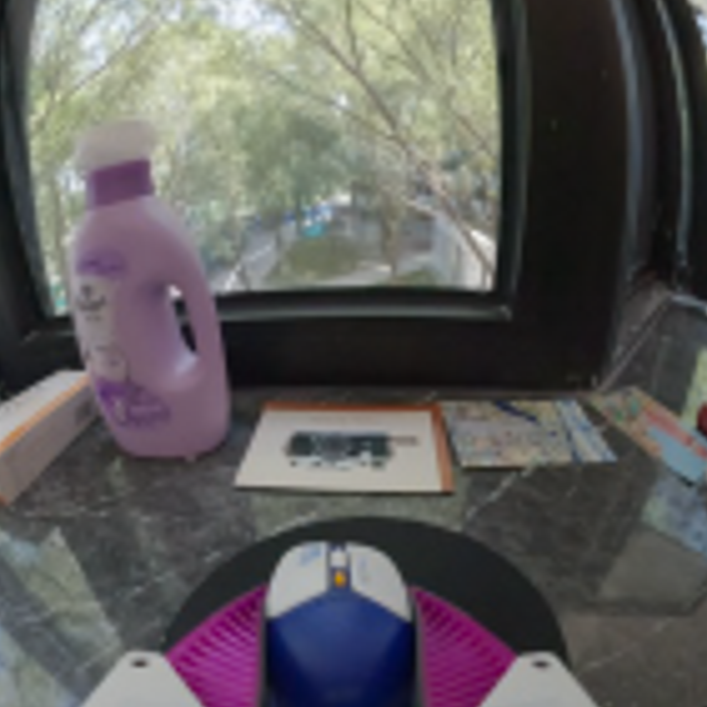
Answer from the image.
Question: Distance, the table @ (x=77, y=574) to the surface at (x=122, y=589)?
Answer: 42 mm

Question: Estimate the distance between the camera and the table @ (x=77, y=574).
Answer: 221 mm

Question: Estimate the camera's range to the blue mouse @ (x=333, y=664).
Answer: 99 mm

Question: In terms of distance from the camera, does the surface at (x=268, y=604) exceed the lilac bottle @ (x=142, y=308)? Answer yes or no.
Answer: No

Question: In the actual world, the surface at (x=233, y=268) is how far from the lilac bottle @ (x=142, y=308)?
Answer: 156 mm

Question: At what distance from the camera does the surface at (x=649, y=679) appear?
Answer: 143 mm

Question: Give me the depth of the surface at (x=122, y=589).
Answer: 215 mm

